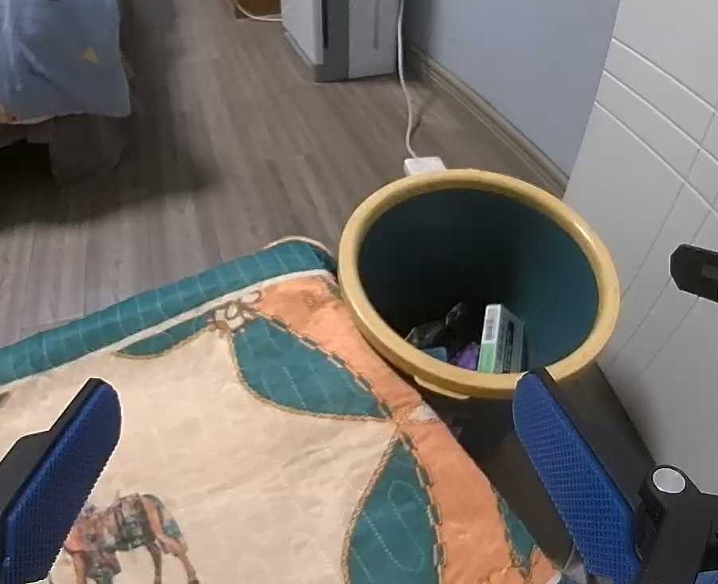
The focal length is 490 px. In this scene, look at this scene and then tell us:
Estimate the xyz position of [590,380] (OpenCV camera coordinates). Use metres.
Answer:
(0.333, 0.133, 0.642)

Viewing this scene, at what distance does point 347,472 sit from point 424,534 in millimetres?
68

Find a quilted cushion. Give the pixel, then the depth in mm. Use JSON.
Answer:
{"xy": [256, 483], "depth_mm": 318}

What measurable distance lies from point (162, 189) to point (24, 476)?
902 mm

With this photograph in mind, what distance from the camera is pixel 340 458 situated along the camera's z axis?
328 millimetres

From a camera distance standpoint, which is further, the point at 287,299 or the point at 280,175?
the point at 280,175

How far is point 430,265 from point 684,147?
0.32m

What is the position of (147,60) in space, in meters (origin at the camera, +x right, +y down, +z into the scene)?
(-0.653, -0.714, 1.301)

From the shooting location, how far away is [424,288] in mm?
591

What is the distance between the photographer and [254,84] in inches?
46.53

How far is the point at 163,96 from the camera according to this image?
1.13 m

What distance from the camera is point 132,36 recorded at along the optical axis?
1451mm

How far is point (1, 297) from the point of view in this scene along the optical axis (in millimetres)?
685

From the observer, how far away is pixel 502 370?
1.700 feet

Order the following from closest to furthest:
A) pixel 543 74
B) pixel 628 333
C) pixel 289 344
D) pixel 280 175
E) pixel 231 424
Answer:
pixel 231 424
pixel 289 344
pixel 628 333
pixel 543 74
pixel 280 175

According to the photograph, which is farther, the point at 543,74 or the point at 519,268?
the point at 543,74

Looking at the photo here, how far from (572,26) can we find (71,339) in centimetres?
83.4

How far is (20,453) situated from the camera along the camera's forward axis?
0.247 feet
